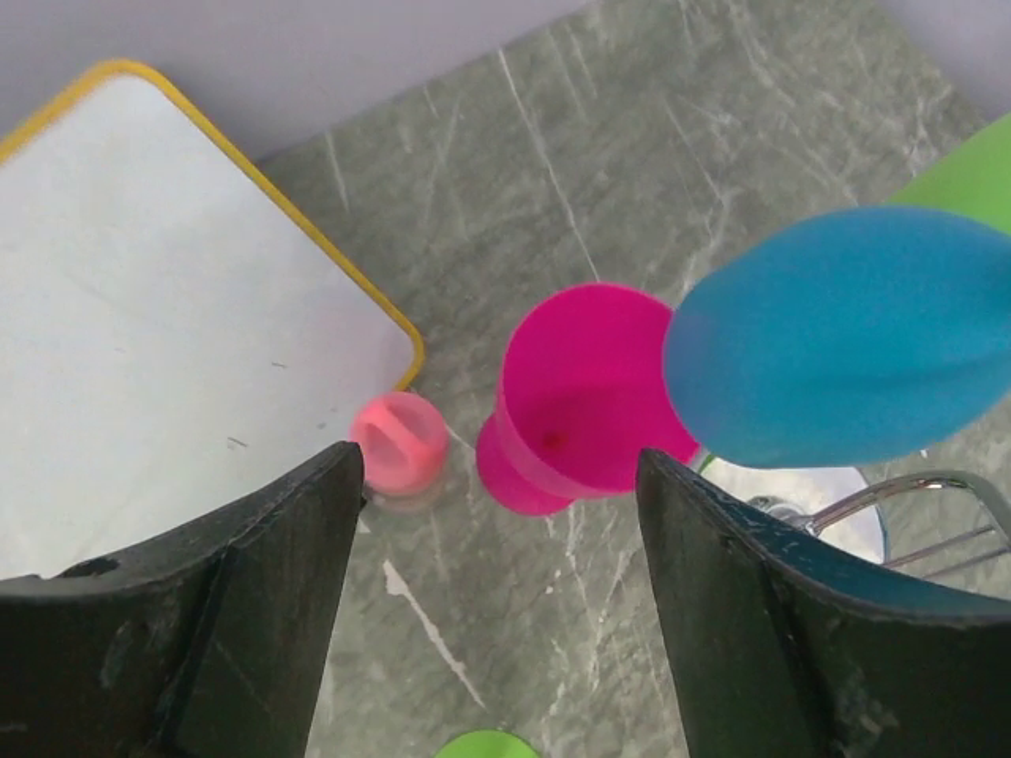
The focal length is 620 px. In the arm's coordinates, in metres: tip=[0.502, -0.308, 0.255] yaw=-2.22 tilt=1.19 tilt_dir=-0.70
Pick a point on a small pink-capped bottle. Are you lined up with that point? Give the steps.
Small pink-capped bottle: pixel (402, 435)
Going straight down, the gripper lands at: (464, 536)
Error right in the image ≈ -0.032 m
Error up in the image ≈ 0.029 m
Image right, in the arm's axes = (cos(yaw), sin(yaw)) = (cos(-2.22), sin(-2.22)) = (-0.605, -0.797)
Image up, in the arm's axes = (-sin(yaw), cos(yaw)) = (0.797, -0.605)
Move = error right × image right + error up × image up = -0.032 × (-0.605, -0.797) + 0.029 × (0.797, -0.605) = (0.042, 0.008) m
Goal = tip + move = (0.502, -0.308) + (0.042, 0.008) = (0.544, -0.300) m
Distance to move = √(0.042² + 0.008²) = 0.043 m
Lined up (within 0.02 m)? 0.043 ≥ 0.02, so no
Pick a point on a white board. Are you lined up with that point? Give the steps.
White board: pixel (195, 343)
Going straight down, the gripper lands at: (464, 536)
Error right in the image ≈ -0.139 m
Error up in the image ≈ 0.084 m
Image right, in the arm's axes = (cos(yaw), sin(yaw)) = (cos(-2.22), sin(-2.22)) = (-0.605, -0.797)
Image up, in the arm's axes = (-sin(yaw), cos(yaw)) = (0.797, -0.605)
Move = error right × image right + error up × image up = -0.139 × (-0.605, -0.797) + 0.084 × (0.797, -0.605) = (0.151, 0.060) m
Goal = tip + move = (0.502, -0.308) + (0.151, 0.060) = (0.653, -0.248) m
Distance to move = √(0.151² + 0.060²) = 0.162 m
Lined up (within 0.02 m)? 0.162 ≥ 0.02, so no
